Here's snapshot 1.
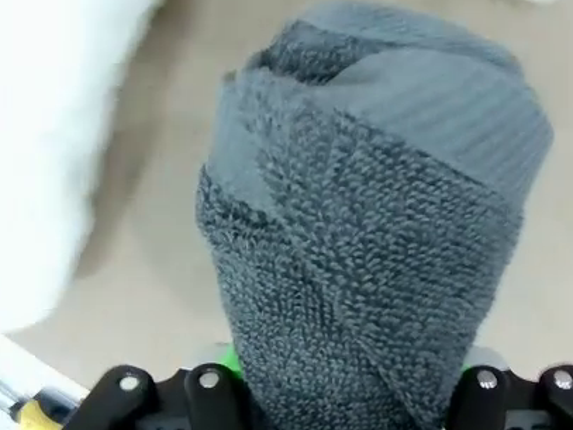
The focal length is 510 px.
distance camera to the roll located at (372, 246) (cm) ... 8.5
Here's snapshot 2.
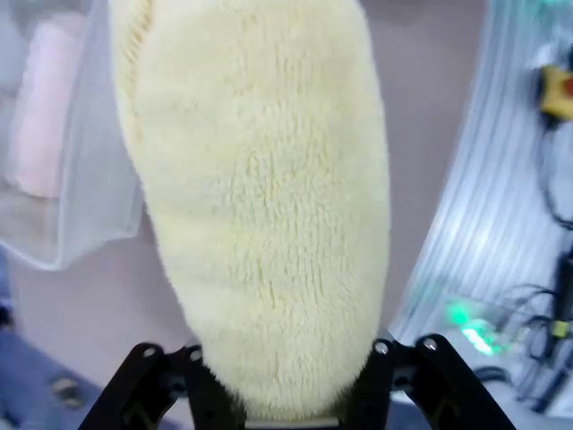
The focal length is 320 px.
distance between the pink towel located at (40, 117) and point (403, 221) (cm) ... 48.8
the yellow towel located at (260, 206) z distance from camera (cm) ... 7.5
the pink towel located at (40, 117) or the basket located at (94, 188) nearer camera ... basket
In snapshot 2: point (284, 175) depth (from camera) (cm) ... 7.3
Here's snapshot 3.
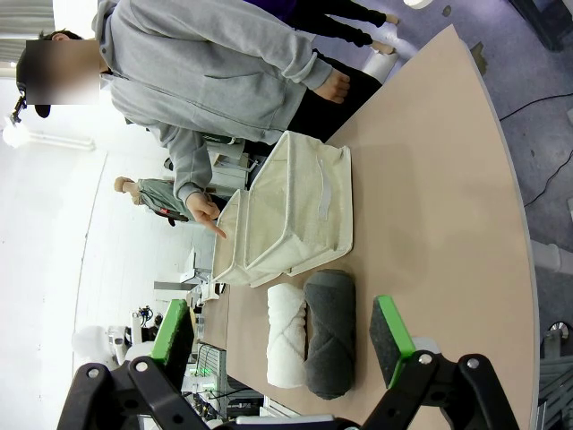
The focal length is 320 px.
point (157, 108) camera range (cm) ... 74.3
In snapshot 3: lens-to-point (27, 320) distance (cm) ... 366.8
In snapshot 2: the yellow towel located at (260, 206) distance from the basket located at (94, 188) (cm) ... 24.1
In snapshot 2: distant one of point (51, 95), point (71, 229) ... point (51, 95)
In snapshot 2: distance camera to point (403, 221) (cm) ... 33.7
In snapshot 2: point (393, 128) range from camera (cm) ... 31.7
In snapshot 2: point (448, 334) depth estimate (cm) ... 49.6
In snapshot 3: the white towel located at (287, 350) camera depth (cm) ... 60.6
